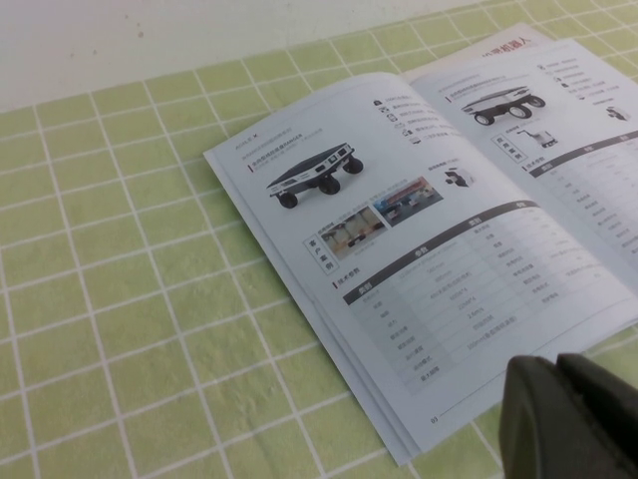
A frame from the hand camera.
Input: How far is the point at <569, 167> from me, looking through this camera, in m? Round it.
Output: 0.52 m
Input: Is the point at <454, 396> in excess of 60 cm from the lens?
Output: No
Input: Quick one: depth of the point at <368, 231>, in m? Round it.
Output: 0.43 m
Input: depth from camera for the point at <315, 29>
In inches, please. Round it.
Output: 24 in
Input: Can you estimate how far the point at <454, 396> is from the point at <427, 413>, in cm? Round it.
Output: 2 cm
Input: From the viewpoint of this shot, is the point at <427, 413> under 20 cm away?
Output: No
